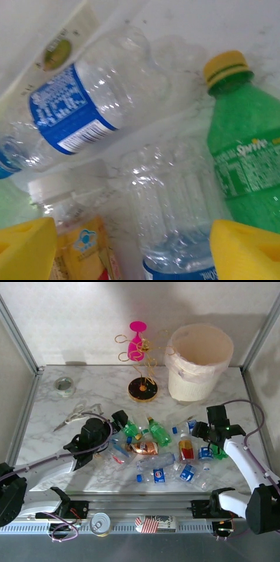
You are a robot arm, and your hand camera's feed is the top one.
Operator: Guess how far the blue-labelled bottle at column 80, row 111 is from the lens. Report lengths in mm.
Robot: That's 141 millimeters.
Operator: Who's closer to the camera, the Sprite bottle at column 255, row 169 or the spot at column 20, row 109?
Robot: The Sprite bottle at column 255, row 169, I think.
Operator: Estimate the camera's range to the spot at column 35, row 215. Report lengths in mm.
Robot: That's 203 millimeters.
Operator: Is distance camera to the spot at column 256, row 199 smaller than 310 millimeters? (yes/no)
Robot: yes
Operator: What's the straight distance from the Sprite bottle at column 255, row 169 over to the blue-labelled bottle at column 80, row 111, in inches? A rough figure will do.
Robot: Looks like 4 inches.
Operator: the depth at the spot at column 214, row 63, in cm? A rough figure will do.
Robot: Roughly 16 centimeters from the viewpoint.
